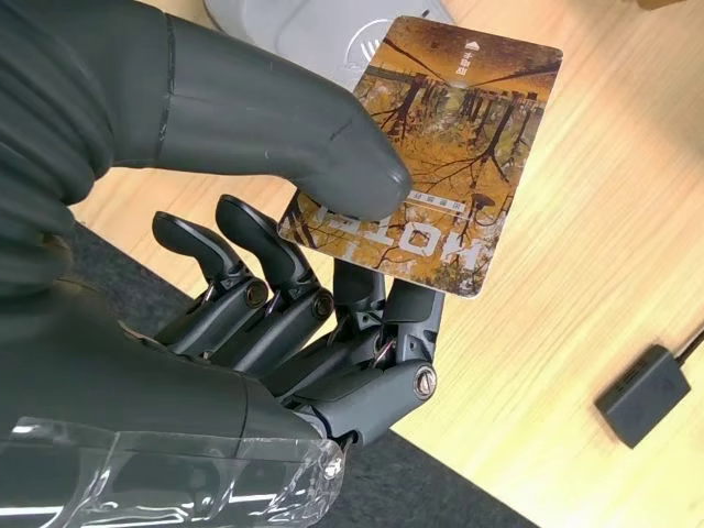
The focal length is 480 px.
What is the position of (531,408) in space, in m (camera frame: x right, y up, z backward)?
(0.128, -0.103, -0.324)

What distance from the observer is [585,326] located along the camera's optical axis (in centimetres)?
31.9

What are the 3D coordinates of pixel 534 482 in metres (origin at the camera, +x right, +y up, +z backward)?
(0.137, -0.164, -0.341)

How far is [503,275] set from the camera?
0.296 m

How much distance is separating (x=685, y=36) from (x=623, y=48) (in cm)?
5.0

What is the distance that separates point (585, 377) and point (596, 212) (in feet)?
0.397

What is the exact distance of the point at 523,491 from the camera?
0.341 meters

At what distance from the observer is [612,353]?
0.330 meters

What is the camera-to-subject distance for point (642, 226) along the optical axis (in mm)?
312

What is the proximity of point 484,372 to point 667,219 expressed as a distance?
170mm

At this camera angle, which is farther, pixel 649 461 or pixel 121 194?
pixel 649 461

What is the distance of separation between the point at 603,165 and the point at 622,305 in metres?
0.102

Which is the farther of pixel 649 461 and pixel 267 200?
pixel 649 461

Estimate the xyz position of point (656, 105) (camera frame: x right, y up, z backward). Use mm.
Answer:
(200, 105, -295)

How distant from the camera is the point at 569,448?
34.1 cm

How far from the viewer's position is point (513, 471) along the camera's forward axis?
1.095 feet

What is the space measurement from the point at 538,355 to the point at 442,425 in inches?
3.19

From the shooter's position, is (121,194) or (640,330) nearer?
(121,194)

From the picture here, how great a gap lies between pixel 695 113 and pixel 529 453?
26.6 centimetres

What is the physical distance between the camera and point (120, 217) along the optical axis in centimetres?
24.8

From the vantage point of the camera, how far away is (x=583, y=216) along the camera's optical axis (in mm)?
300
